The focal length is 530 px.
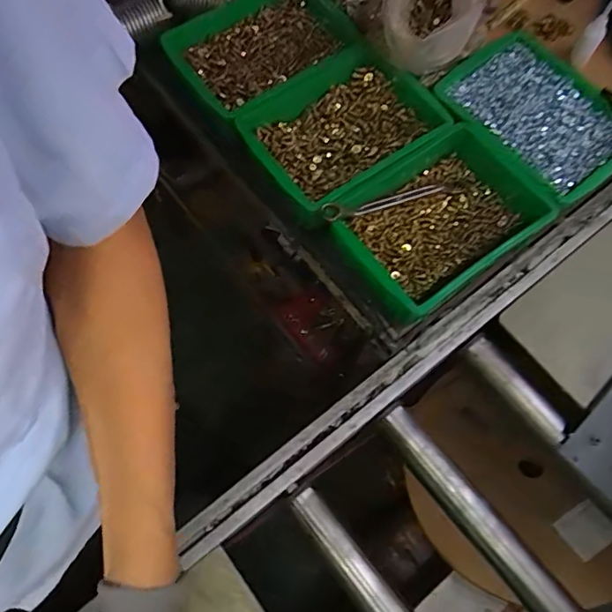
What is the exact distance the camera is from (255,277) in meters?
1.121

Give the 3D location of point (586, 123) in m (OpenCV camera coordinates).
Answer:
(0.386, -0.252, 0.723)

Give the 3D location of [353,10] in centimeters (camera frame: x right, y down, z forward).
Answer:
(7.0, -43.7, 77.6)

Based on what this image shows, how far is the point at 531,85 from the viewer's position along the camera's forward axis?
2.437 feet

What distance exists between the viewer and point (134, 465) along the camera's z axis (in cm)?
31.9

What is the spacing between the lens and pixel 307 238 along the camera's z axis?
68.4 centimetres

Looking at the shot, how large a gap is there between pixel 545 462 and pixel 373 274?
0.466 m

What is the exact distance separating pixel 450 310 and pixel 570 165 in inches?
10.07

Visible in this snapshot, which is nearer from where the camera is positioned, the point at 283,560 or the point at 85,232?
the point at 85,232

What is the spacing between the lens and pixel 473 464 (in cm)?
88.3

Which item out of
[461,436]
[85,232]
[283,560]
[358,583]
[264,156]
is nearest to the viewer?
[85,232]

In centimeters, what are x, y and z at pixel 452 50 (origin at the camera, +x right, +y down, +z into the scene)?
(19.2, -33.4, 68.9)

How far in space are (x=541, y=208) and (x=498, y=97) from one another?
180 millimetres

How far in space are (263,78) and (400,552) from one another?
822mm

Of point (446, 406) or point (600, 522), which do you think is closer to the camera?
point (600, 522)

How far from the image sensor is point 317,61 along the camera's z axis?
766 millimetres

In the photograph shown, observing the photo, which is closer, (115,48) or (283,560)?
(115,48)

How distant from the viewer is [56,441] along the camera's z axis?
0.369m

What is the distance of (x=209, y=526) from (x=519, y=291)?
49.8cm

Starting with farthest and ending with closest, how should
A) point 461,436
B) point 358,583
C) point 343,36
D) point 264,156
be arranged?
point 461,436 → point 343,36 → point 264,156 → point 358,583

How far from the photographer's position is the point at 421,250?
2.281 feet

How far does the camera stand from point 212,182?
41.85 inches

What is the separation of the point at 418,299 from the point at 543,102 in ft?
1.175
